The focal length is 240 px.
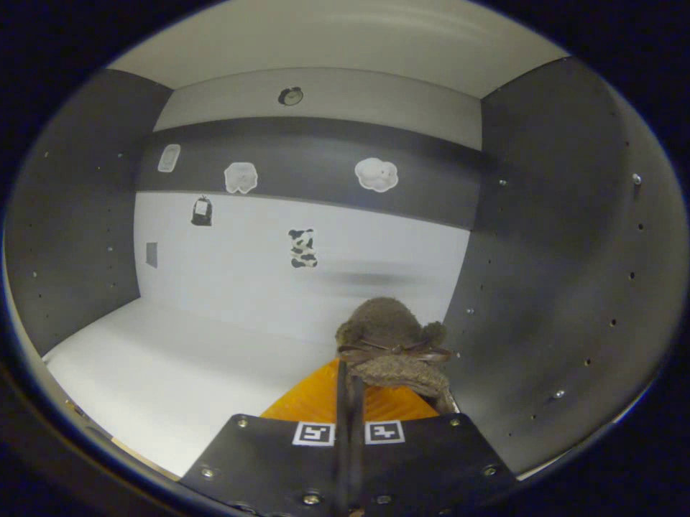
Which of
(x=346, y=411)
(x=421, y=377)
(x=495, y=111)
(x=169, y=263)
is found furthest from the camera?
(x=169, y=263)

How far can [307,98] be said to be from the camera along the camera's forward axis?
0.750 ft

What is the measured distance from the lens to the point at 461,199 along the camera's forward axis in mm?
258

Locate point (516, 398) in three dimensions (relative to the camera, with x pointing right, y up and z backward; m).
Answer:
(0.137, -0.126, -0.112)

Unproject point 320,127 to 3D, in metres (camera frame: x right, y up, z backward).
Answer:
(-0.031, 0.183, -0.240)

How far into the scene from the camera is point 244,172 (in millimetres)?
253

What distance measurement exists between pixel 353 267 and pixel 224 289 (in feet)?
0.60

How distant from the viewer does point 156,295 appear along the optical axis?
11.61 inches

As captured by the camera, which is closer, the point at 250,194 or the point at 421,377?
the point at 421,377

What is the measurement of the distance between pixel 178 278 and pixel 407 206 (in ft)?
1.14

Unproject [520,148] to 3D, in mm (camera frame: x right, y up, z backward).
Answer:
(177, 130, -158)

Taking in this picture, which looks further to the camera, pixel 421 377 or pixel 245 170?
pixel 245 170

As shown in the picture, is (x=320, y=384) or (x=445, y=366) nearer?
(x=320, y=384)

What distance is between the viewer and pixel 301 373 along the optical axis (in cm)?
24.4

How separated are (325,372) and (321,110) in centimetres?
30.9

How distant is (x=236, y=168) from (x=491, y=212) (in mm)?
314

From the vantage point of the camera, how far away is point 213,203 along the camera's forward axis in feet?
0.86

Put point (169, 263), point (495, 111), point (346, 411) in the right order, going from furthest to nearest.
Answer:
1. point (169, 263)
2. point (495, 111)
3. point (346, 411)

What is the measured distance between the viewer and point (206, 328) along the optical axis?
282 mm

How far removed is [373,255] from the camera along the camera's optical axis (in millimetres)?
278

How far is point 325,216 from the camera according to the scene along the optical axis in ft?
0.88

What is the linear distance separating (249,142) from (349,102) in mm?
140

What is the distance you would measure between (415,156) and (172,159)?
1.121 ft
